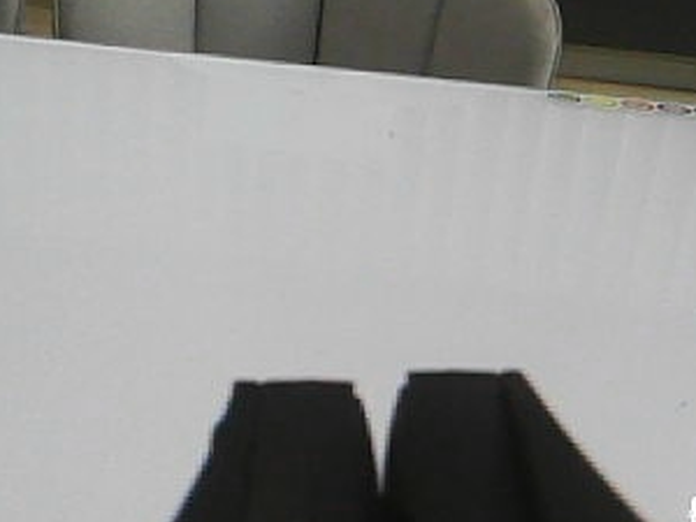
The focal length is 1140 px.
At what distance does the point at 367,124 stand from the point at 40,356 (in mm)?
348

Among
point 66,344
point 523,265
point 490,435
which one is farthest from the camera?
point 523,265

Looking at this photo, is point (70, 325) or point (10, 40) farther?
point (10, 40)

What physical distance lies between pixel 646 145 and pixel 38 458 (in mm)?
510

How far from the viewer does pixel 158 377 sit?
0.488 meters

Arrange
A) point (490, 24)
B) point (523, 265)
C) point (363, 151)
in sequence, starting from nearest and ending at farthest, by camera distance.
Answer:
point (523, 265) → point (363, 151) → point (490, 24)

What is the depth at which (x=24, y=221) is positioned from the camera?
60.0cm

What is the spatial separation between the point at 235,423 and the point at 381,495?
0.017 meters

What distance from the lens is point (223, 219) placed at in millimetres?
627

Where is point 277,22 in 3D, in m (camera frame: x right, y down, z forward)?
(-0.073, -0.245, 1.156)

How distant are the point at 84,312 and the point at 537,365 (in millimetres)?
207

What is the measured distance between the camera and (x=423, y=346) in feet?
1.741

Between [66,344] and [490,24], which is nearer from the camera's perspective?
[66,344]

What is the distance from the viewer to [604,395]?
0.511m

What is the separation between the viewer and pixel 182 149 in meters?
0.707

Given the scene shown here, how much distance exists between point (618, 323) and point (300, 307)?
157 millimetres

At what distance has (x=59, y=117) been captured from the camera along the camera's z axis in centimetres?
73.8

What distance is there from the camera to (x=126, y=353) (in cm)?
49.9

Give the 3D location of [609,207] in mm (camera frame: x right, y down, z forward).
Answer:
(158, -32, 692)

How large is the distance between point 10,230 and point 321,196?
0.177 metres

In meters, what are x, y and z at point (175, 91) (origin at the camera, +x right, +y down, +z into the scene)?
(-0.122, -0.119, 0.799)

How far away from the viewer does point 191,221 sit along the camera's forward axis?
0.620 metres

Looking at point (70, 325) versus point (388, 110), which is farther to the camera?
point (388, 110)
